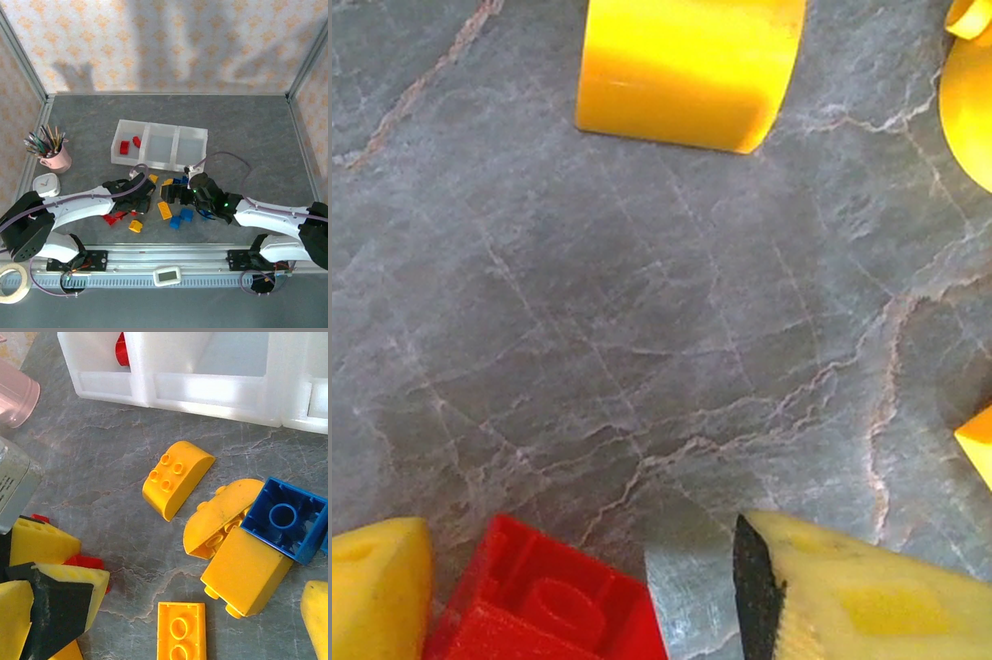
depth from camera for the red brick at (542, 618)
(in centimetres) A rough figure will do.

It's about 8 cm away.

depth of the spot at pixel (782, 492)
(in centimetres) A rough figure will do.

Depth: 12 cm.

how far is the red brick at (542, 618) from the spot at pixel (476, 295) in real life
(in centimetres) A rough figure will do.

Close to 5 cm.

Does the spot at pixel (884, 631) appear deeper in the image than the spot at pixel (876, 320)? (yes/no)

No.

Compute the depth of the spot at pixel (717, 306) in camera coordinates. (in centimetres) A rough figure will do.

That's 12 cm.

